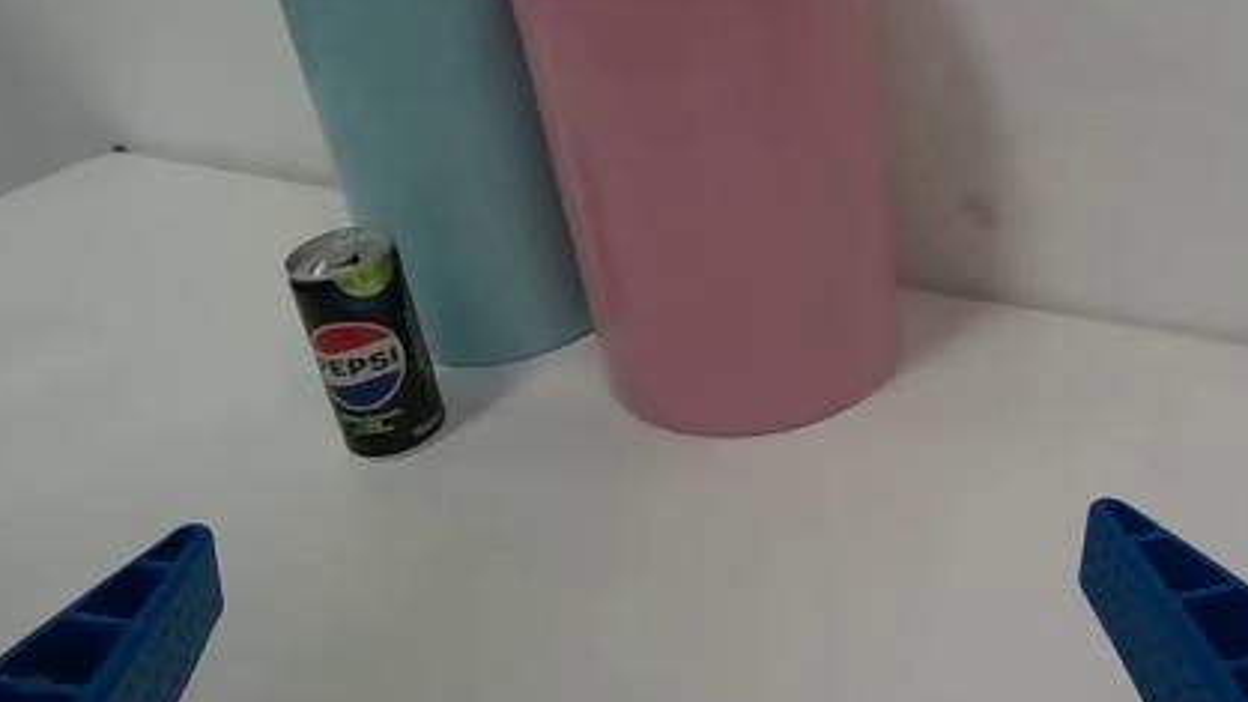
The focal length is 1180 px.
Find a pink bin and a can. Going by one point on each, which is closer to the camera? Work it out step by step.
Pink bin: at (709, 109), depth ≈ 46.8 cm
Can: at (359, 321), depth ≈ 54.2 cm
Compare the depths: 46.8 < 54.2
Closer to the camera: pink bin
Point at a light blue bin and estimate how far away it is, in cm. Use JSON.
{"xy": [416, 70], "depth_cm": 56.4}
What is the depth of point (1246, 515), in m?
0.437
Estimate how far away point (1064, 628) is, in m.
0.404
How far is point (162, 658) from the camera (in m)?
0.120
